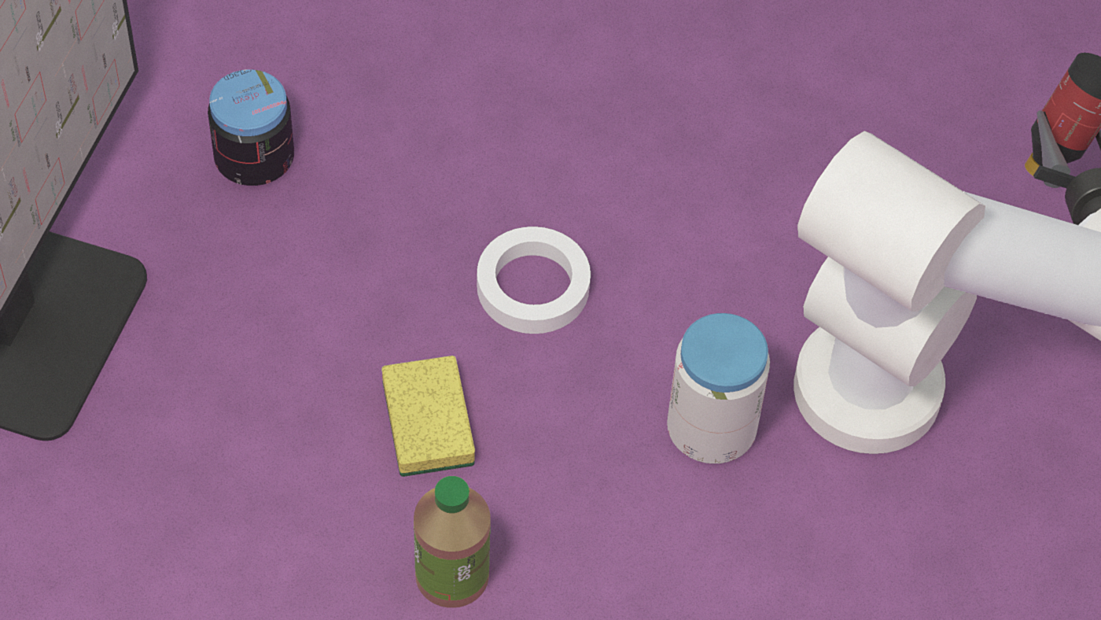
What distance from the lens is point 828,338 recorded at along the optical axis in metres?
2.377

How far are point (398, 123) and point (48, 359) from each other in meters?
0.444

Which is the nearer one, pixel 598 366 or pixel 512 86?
pixel 598 366

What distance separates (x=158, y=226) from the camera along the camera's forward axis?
246.8 cm

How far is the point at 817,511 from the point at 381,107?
0.635 metres

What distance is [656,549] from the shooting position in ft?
7.492

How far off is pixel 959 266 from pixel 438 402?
528 millimetres

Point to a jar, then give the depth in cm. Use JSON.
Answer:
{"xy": [251, 127], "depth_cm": 242.1}

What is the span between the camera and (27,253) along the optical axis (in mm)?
2320

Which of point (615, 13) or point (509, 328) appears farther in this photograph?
point (615, 13)

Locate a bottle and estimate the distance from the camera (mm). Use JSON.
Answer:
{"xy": [451, 544], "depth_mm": 2151}

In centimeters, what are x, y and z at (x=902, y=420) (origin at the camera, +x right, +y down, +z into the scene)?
(33.2, 10.4, 232.9)

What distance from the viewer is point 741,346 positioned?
224.3cm

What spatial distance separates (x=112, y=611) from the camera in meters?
2.231

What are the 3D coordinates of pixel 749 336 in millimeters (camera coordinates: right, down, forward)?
(182, 24, 2249)

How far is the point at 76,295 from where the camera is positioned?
7.899 ft

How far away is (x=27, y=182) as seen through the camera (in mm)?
2268

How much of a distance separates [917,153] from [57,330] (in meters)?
0.890

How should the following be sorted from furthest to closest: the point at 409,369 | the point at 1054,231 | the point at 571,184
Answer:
the point at 571,184
the point at 409,369
the point at 1054,231
